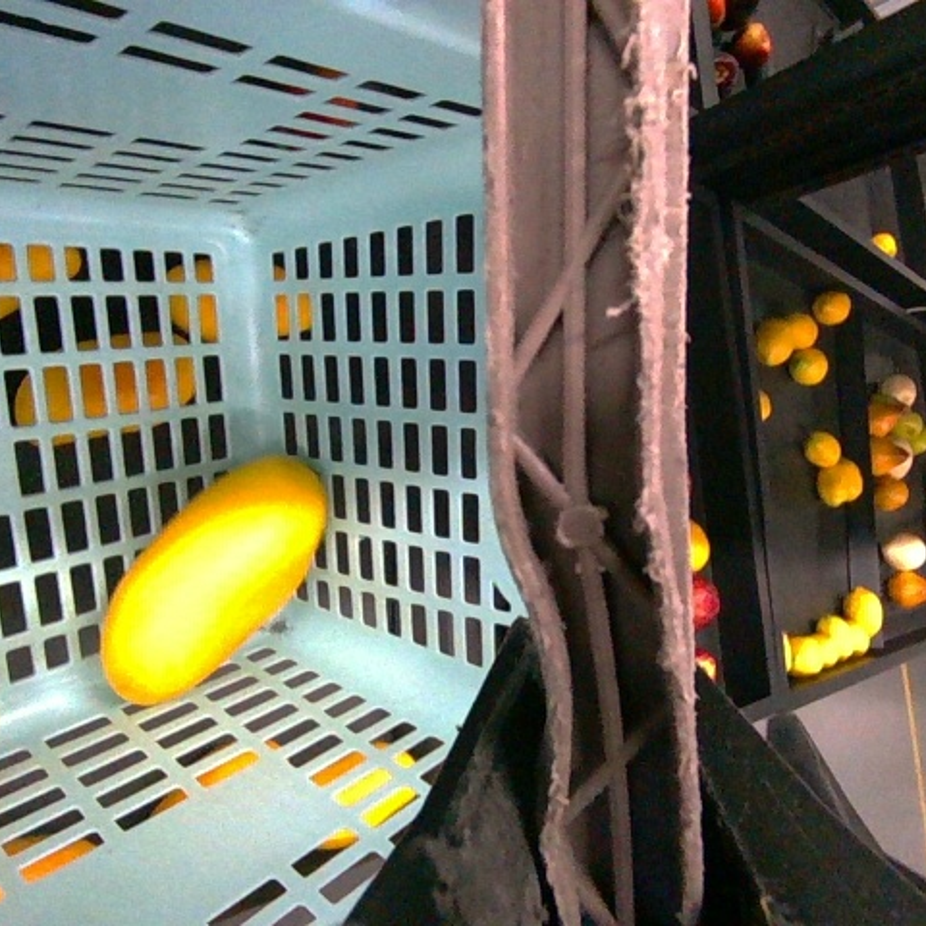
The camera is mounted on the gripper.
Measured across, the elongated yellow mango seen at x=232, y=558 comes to 0.05 m.
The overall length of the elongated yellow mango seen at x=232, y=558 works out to 0.11 m.
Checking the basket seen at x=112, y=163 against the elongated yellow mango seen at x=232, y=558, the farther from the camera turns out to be the elongated yellow mango.
